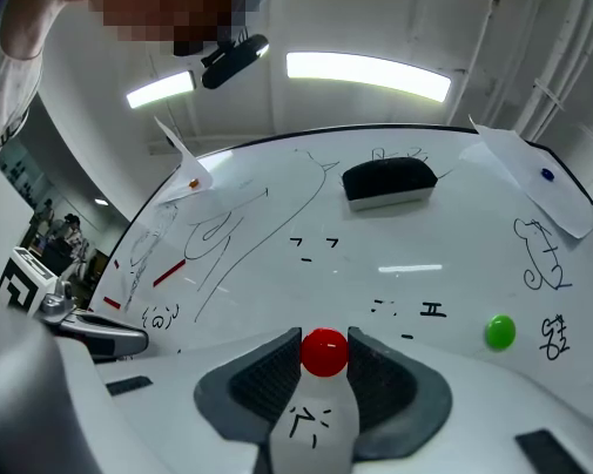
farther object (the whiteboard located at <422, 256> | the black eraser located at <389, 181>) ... the black eraser
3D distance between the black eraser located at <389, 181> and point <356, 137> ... 0.208 m
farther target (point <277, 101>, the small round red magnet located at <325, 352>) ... point <277, 101>
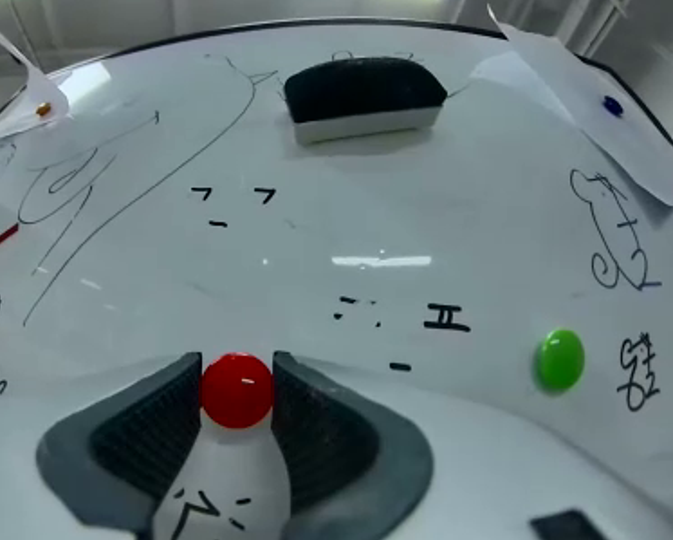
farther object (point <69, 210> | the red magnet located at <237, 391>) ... point <69, 210>
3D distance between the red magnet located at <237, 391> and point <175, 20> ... 2.652 m
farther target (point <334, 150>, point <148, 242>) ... point <334, 150>
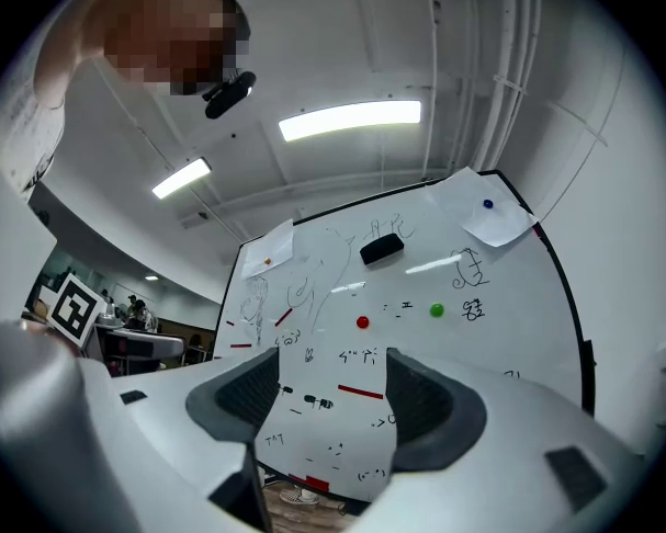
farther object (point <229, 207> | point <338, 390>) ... point <229, 207>
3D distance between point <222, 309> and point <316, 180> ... 2.343 m
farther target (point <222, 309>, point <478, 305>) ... point <222, 309>
